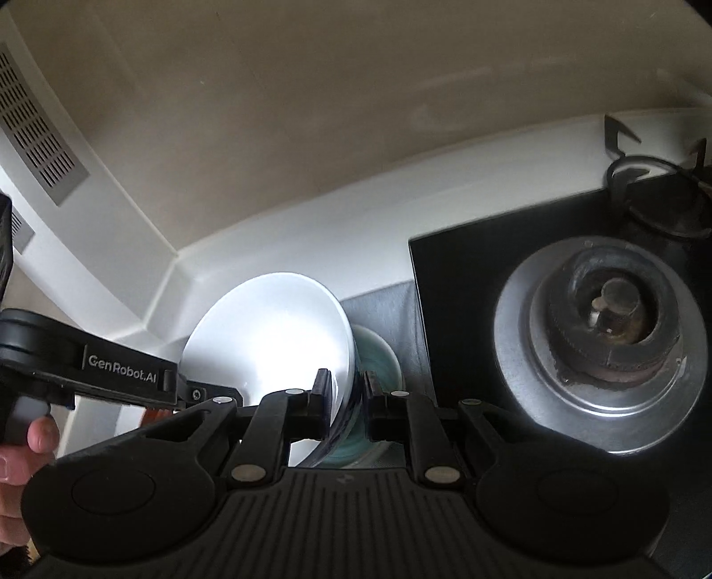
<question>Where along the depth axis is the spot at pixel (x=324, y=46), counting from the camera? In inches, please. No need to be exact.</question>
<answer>Roughly 11in.</answer>
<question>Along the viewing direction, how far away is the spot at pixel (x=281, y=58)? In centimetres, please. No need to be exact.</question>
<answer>About 30cm.</answer>
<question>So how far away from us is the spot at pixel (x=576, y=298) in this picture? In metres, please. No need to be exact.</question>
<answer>0.21m or so.</answer>
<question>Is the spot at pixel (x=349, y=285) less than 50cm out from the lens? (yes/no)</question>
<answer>Yes.</answer>
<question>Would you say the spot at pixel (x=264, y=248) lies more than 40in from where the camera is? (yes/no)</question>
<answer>No.</answer>
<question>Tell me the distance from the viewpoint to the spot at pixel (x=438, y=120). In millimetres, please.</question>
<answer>Close to 352mm.</answer>
